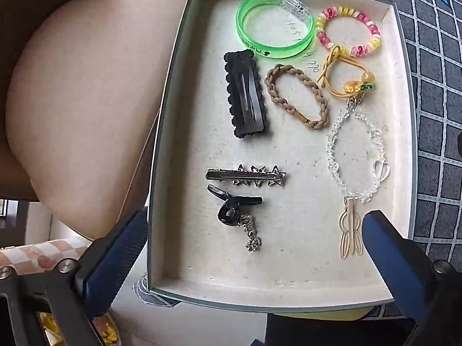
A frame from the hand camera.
A grasp on the black hair clip at (245, 98) requires a jaw opening of about 2 centimeters.
Straight-line distance, the white tray at (201, 261) to the black hair clip at (245, 98): 11 centimeters.
Relative to the camera, the black hair clip at (245, 98) sits at a depth of 17 centimeters.
